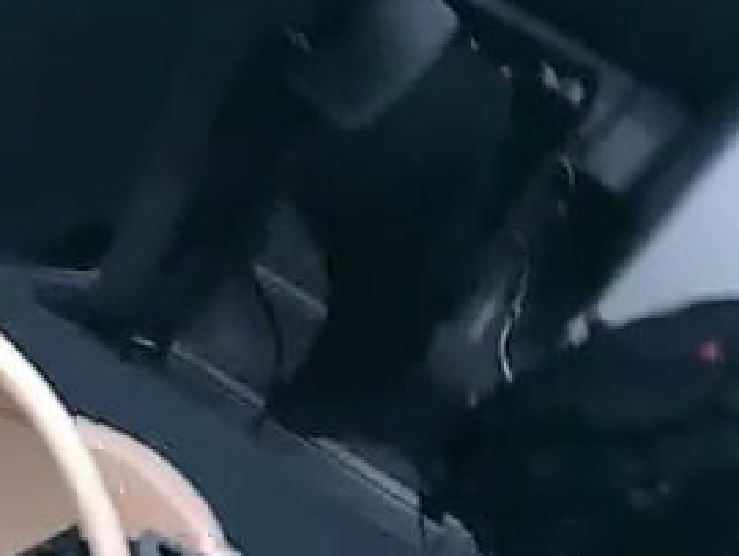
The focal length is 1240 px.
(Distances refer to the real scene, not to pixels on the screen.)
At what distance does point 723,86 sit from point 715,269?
168mm

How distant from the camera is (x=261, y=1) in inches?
26.84

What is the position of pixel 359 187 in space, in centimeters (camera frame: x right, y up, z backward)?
(-0.8, 7.1, -98.5)

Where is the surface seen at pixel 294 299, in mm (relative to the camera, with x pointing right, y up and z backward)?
(-72, -21, -1209)

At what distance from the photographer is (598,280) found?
4.077 feet

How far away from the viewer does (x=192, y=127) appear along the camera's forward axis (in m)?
0.712

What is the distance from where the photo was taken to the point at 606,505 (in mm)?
1000

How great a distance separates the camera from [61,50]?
0.714m

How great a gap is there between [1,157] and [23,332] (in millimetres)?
313

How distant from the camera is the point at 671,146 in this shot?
1.238 metres

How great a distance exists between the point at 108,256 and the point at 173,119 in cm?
9.7

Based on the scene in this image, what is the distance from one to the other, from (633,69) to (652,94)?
0.098ft

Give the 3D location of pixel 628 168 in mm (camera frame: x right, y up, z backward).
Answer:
(246, 104, -1258)

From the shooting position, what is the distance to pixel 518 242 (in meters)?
1.273

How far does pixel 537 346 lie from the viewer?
47.69 inches

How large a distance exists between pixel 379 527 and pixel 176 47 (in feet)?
1.097

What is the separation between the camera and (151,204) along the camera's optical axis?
73.2 centimetres

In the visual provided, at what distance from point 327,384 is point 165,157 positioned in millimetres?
447
